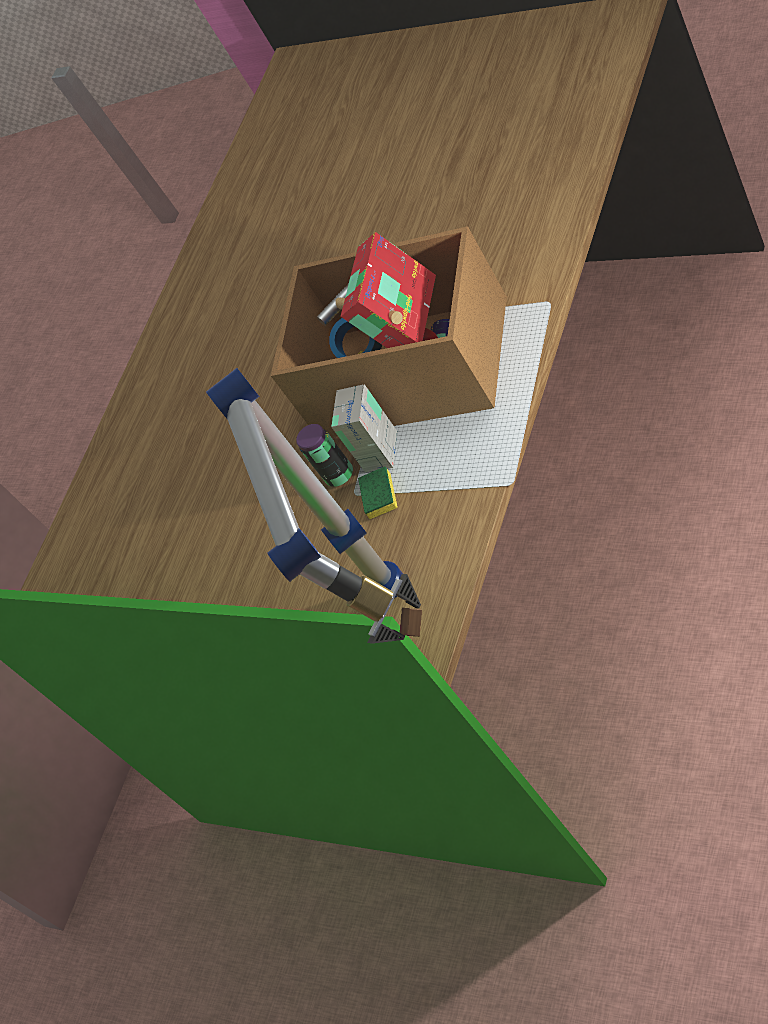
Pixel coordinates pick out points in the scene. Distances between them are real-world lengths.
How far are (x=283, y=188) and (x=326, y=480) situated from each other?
3.286 ft

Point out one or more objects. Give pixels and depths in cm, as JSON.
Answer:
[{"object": "block", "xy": [410, 622], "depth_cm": 252.3}, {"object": "box", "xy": [364, 428], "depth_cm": 311.1}]

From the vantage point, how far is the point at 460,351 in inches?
120.22

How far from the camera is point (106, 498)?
139.15 inches

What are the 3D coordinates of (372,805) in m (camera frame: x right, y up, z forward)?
(-0.026, -0.656, 3.527)

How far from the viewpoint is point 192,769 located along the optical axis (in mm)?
3713

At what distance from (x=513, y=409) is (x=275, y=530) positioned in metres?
0.852

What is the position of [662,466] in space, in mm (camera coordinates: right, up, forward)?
(723, 118, 4099)

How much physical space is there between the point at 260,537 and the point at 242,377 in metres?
0.807

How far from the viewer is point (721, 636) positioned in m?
3.743

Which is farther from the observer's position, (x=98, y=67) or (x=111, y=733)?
(x=98, y=67)

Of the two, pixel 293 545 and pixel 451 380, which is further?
pixel 451 380

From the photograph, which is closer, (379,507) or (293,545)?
(293,545)

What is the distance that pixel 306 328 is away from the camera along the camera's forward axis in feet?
10.956

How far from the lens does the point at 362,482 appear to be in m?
3.188

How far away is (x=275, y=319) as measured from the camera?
11.921 ft

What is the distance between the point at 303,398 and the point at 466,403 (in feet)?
1.103

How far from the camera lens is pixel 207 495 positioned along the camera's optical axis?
340.0cm
